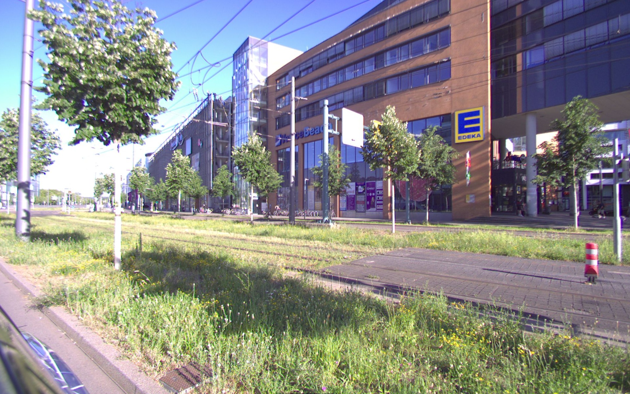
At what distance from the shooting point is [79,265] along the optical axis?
22.6 ft

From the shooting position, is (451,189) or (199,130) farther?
(199,130)

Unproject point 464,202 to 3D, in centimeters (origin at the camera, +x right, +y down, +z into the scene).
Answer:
(1464, 58, 3104)

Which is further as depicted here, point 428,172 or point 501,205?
point 501,205

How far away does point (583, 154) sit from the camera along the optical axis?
20.5 metres

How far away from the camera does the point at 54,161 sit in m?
15.2

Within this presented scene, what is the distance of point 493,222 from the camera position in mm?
28295

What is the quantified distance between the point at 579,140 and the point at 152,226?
100 feet

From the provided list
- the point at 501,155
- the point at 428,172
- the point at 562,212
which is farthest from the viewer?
the point at 562,212

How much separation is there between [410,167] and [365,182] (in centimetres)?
2368

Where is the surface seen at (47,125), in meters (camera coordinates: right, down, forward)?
(-11.76, -3.04, 14.66)

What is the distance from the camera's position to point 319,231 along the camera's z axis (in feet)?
55.5

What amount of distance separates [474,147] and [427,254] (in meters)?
23.5

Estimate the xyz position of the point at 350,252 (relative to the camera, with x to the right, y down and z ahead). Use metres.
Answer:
(1.42, 1.91, 11.36)

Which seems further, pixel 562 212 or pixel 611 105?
pixel 562 212

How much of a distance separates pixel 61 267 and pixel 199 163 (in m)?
69.6

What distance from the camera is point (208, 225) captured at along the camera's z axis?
2447 cm

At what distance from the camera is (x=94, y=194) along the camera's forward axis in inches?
2151

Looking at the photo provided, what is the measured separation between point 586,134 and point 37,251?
88.5ft

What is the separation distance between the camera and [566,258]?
965cm

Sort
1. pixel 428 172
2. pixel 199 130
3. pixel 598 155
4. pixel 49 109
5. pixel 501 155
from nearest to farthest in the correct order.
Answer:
pixel 49 109
pixel 598 155
pixel 428 172
pixel 501 155
pixel 199 130

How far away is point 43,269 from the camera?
6721 millimetres

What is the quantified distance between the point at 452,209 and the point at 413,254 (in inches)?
911
